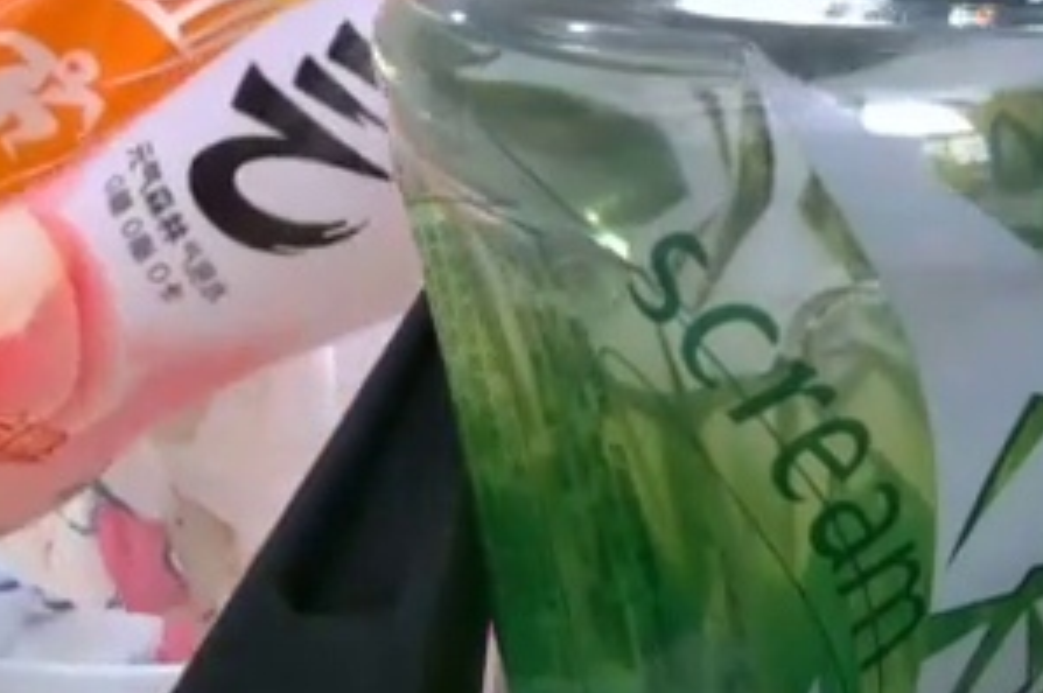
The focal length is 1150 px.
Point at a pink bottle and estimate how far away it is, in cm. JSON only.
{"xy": [1, 348], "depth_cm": 22.4}
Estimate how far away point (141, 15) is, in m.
0.29
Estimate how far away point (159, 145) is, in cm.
22.5
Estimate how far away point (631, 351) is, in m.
0.08
